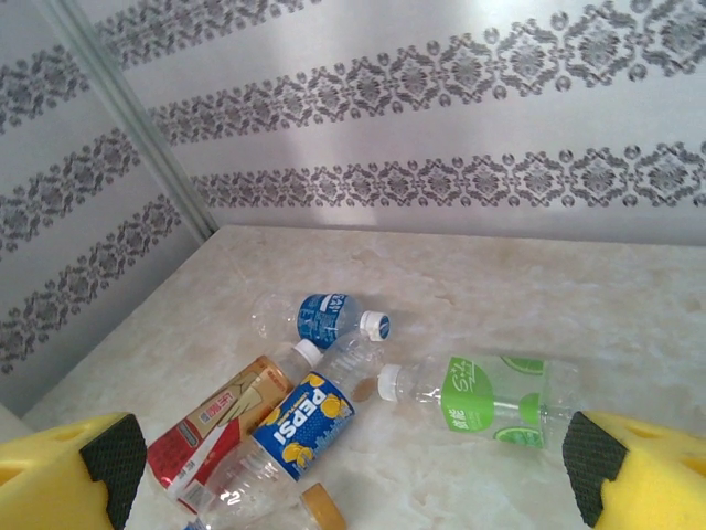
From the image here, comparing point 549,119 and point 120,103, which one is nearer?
point 549,119

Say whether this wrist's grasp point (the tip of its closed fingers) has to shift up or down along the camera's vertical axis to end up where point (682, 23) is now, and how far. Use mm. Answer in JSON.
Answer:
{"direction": "up", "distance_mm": 231}

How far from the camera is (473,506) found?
0.322 meters

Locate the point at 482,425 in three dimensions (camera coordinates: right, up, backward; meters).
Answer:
(0.099, -0.120, -0.331)

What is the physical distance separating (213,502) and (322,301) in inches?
8.23

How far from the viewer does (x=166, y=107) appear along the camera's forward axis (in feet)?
2.317

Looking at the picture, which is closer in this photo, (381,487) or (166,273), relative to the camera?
(381,487)

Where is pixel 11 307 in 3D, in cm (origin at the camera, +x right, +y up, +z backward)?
(-50.0, -5.5, -62.8)

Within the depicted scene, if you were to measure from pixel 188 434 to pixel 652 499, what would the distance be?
384mm

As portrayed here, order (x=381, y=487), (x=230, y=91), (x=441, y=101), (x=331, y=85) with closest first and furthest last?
(x=381, y=487) < (x=441, y=101) < (x=331, y=85) < (x=230, y=91)

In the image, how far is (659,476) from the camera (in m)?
0.067

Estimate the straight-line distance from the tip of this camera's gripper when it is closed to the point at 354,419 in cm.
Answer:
33.9

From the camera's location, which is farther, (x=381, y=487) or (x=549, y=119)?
(x=549, y=119)

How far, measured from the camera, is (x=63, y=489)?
0.228 ft

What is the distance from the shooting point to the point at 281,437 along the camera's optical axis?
35.6 centimetres

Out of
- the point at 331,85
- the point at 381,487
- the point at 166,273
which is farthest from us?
the point at 166,273

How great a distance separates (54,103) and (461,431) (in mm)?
726

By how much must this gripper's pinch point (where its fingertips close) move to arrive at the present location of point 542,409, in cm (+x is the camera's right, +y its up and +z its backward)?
(13.2, -6.3, -21.0)

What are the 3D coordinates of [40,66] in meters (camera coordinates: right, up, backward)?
(-0.460, 0.298, -0.631)

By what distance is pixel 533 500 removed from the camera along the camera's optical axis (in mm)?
311

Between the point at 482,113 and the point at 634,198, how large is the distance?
7.15 inches

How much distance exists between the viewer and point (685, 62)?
357mm

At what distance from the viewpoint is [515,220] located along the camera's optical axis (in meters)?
0.536

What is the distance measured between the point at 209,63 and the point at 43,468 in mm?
641

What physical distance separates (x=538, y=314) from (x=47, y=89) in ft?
2.440

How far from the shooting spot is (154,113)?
2.392 feet

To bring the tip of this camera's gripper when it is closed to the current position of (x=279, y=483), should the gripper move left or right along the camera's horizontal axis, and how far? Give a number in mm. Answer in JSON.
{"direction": "left", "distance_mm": 60}
